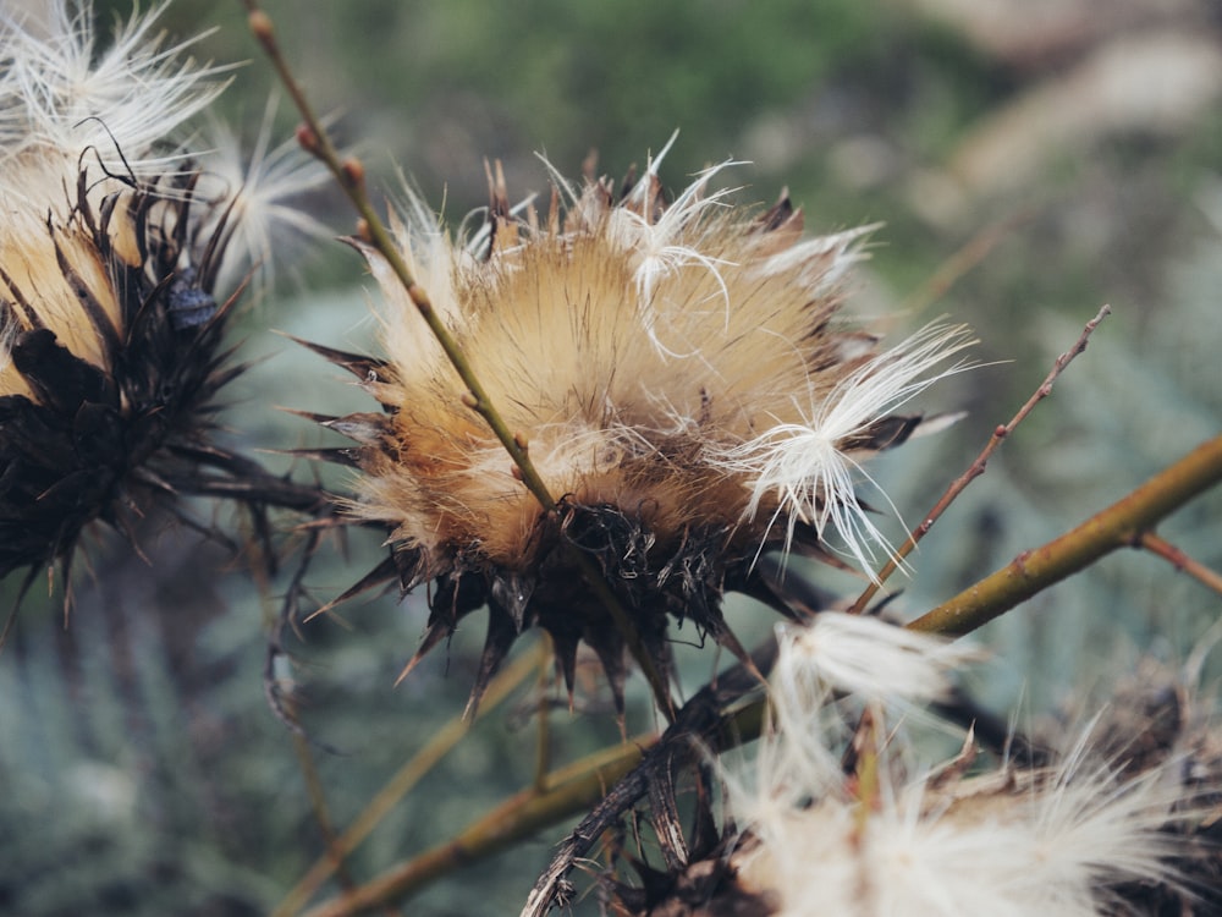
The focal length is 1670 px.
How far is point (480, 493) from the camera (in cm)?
15.9
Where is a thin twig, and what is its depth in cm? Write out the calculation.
Location: (979, 462)
Edge pixels: (852, 611), (1108, 306)
Span in the image = √((1108 - 852)² + (611 - 306)²) = 398 px
Actual span ≈ 3.6 cm
Distance = focal length × actual span / span in the image = 1670 × 3.6 / 398 = 15.1 cm
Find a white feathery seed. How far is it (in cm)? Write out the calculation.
Location: (821, 437)
Edge pixels: (753, 517), (948, 327)
Span in the image = √((948 - 753)² + (517 - 327)²) = 272 px
Actual span ≈ 2.6 cm
Distance = focal length × actual span / span in the image = 1670 × 2.6 / 272 = 16.0 cm
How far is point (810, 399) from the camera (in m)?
0.165
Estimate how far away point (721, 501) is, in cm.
16.2
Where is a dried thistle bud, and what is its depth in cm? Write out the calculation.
Location: (626, 412)
Edge pixels: (357, 486), (958, 329)
Span in the image = √((958 - 357)² + (486 - 329)²) = 621 px
Actual span ≈ 6.1 cm
Distance = focal length × actual span / span in the image = 1670 × 6.1 / 621 = 16.4 cm
